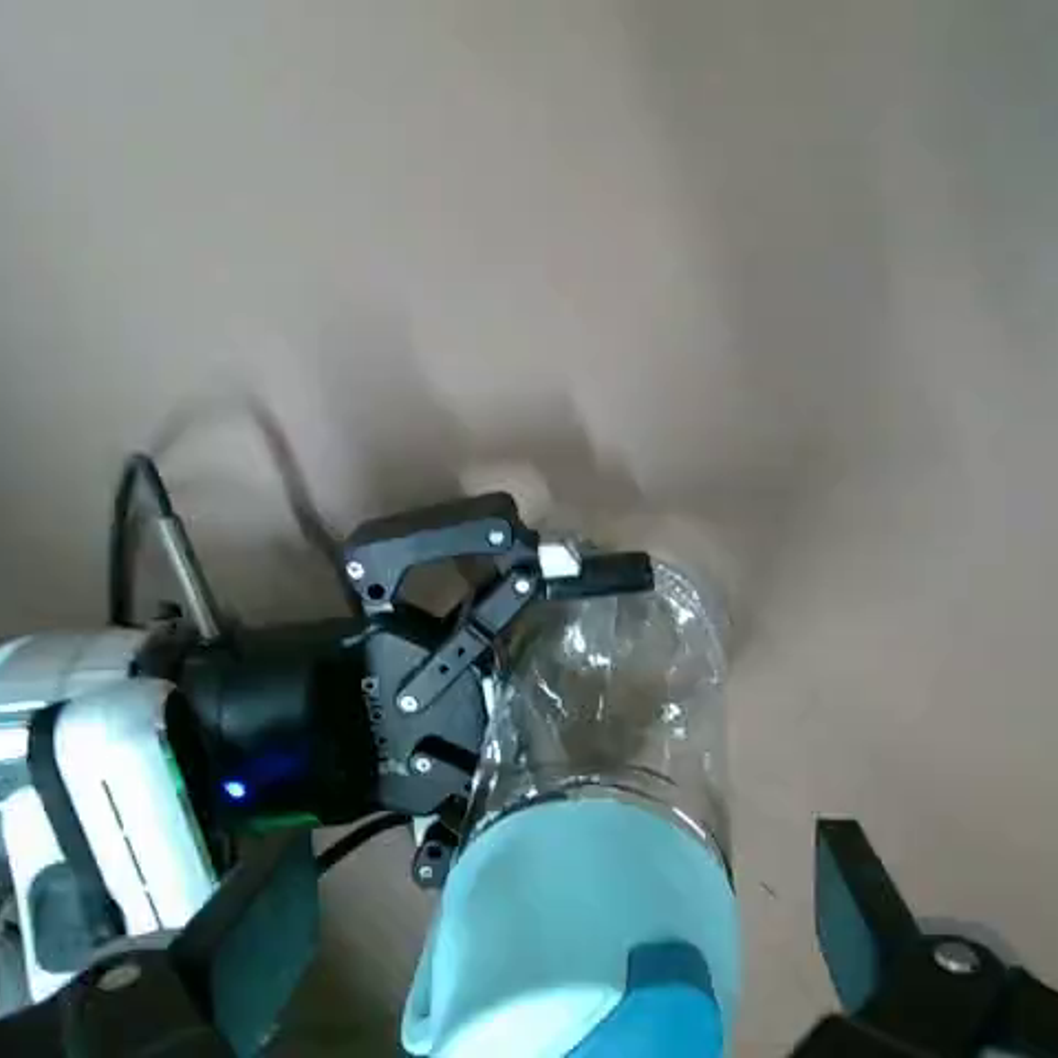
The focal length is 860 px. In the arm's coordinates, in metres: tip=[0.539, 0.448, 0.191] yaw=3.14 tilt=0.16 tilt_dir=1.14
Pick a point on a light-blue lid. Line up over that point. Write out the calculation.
Light-blue lid: at (574, 940)
Spot straight below the gripper: (623, 588)
Offset right in the image ≈ 0.001 m
Offset up in the image ≈ -0.015 m
Image right, in the arm's axes = (cos(yaw), sin(yaw)) = (cos(3.14), sin(3.14)) = (-1.000, 0.002)
Image up, in the arm's axes = (-sin(yaw), cos(yaw)) = (-0.002, -1.000)
Move = offset right · image right + offset up · image up = 0.001 · (-1.000, 0.002) + (-0.015) · (-0.002, -1.000) = (-0.001, 0.015) m
New position = tip + move = (0.539, 0.448) + (-0.001, 0.015) = (0.538, 0.463) m
Distance to move = √((-0.001)² + 0.015²) = 0.015 m
Lined up before the move (within 0.02 m)? 0.015 < 0.02, so yes
